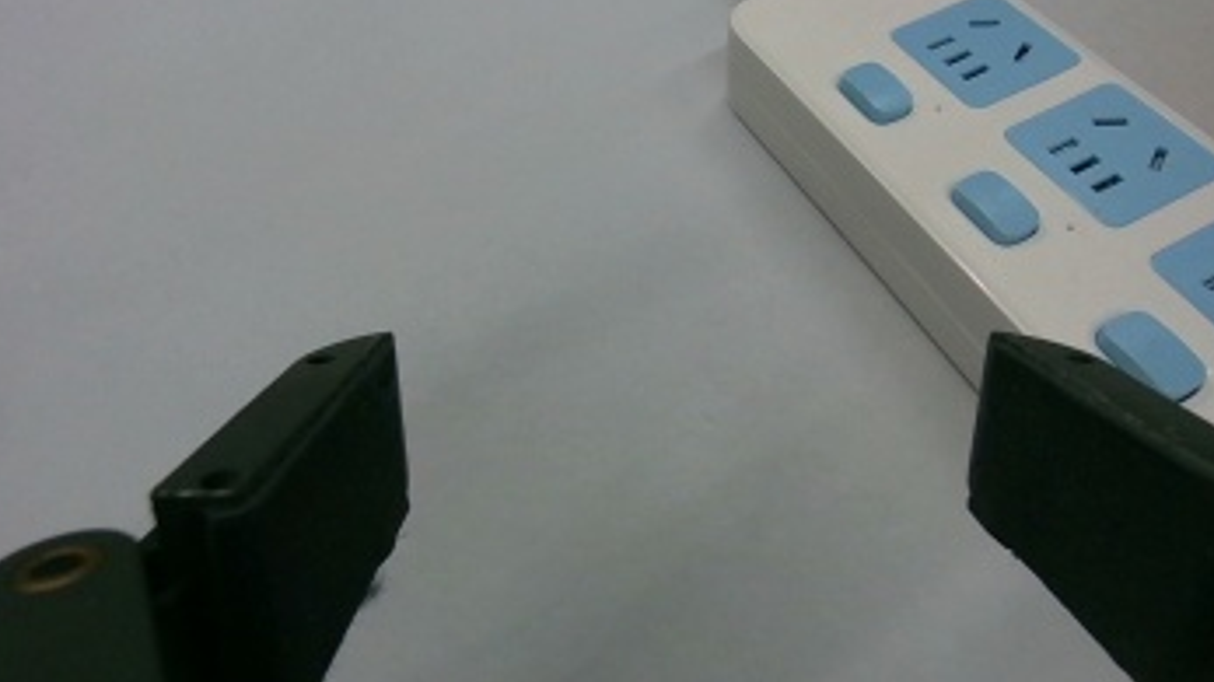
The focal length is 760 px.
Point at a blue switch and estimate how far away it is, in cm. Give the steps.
Position in the image: (995, 208)
Endpoints: (966, 179), (1028, 240)
Apparent size = √((1028 − 966)² + (240 − 179)²) = 87 px
Physical size ≈ 1.9 cm
Depth = focal length × physical size / apparent size = 760 × 1.9 / 87 = 16.6 cm
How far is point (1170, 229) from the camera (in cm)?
15.8
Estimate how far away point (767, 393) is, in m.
0.177
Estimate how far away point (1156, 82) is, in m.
0.221
